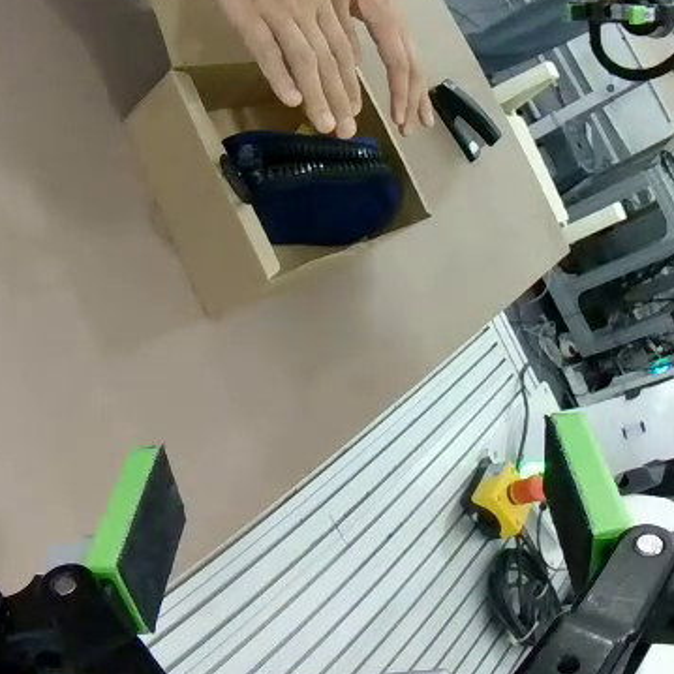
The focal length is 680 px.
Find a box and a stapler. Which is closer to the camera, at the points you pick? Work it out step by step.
Box: pixel (194, 30), depth ≈ 52.5 cm
Stapler: pixel (462, 115), depth ≈ 93.6 cm
Compare the depths: 52.5 < 93.6
Closer to the camera: box
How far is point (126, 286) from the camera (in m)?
0.50
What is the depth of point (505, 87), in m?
1.43
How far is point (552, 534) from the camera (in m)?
0.96
